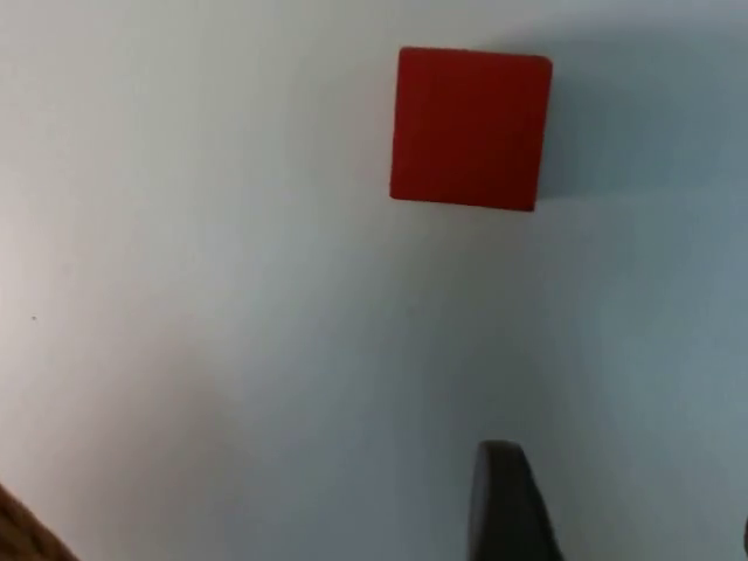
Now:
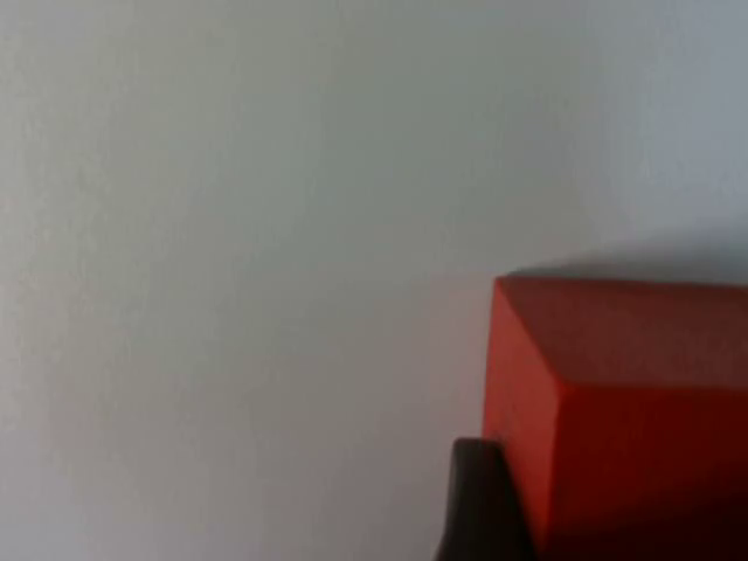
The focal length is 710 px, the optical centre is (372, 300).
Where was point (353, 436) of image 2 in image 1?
[381, 189]
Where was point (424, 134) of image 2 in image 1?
[405, 36]
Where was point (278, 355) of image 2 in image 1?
[345, 149]
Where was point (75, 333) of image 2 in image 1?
[256, 145]
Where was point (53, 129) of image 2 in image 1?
[248, 49]
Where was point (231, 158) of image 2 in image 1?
[322, 55]
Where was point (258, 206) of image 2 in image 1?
[334, 76]
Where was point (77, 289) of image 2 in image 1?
[257, 123]
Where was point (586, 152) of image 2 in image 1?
[477, 37]
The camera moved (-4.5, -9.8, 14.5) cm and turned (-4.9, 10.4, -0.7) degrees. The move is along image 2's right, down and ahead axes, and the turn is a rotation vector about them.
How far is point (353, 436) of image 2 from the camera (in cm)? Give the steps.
In image 1: (381, 189)
Lens distortion: small
With the camera's turn undone = (381, 189) rotated by (4.9, -10.4, 0.7) degrees = (252, 123)
Parallax in y = 123 − 436 = -313 px
Pixels from centre = 123 − 300 = -177 px
Depth = (focal length × move down − pixels from centre × move ahead) ÷ parallax = (710 × (-9.8) − (-177) × 14.5) ÷ (-313) = (-6958 − (-2566.5)) ÷ (-313) = -4391.5 ÷ (-313) = 14.0 cm
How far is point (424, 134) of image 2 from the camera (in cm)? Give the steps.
In image 1: (405, 36)
Lens distortion: small
With the camera's turn undone = (405, 36) rotated by (4.9, -10.4, 0.7) degrees = (278, -38)
Parallax in y = -38 − 134 = -172 px
Pixels from centre = -38 − 300 = -338 px
Depth = (focal length × move down − pixels from centre × move ahead) ÷ parallax = (710 × (-9.8) − (-338) × 14.5) ÷ (-172) = (-6958 − (-4901)) ÷ (-172) = -2057 ÷ (-172) = 12.0 cm
